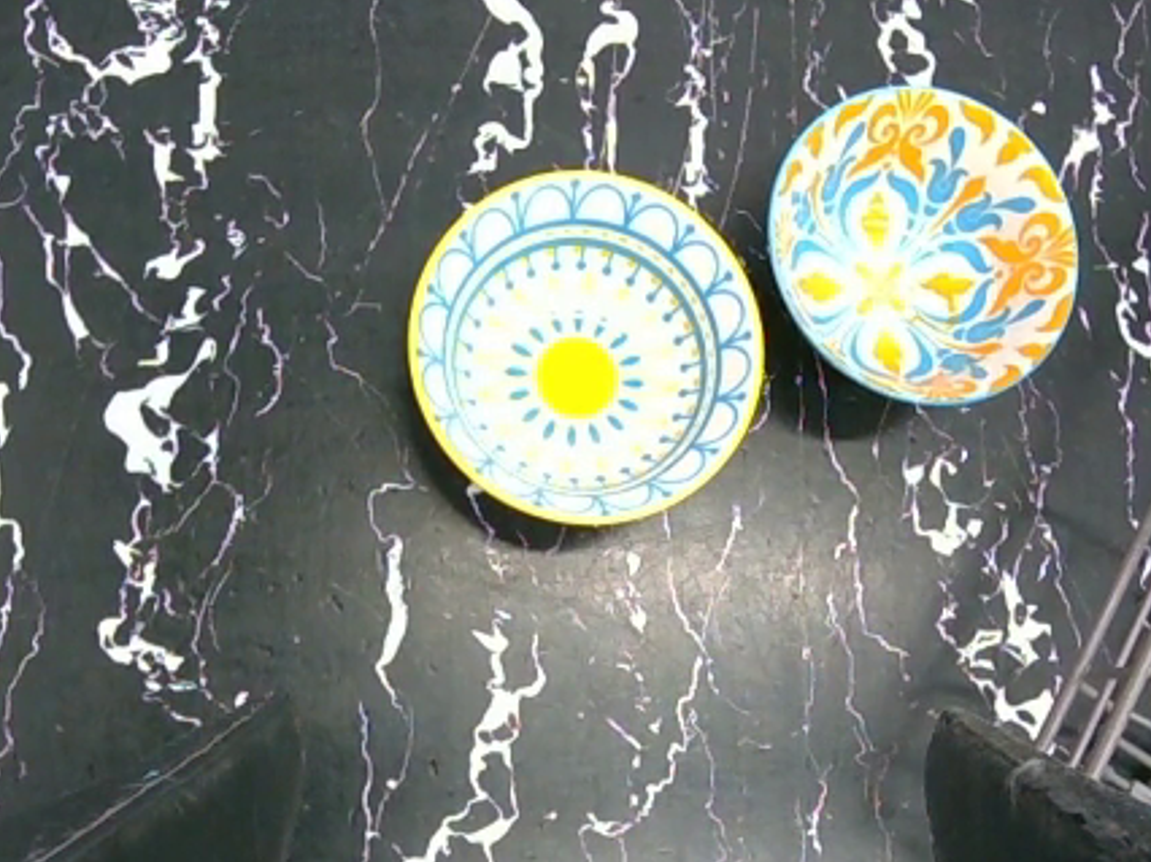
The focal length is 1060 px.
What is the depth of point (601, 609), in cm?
41.1
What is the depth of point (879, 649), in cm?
43.1
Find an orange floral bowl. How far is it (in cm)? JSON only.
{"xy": [919, 222], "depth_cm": 43.1}
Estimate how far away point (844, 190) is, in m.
0.42
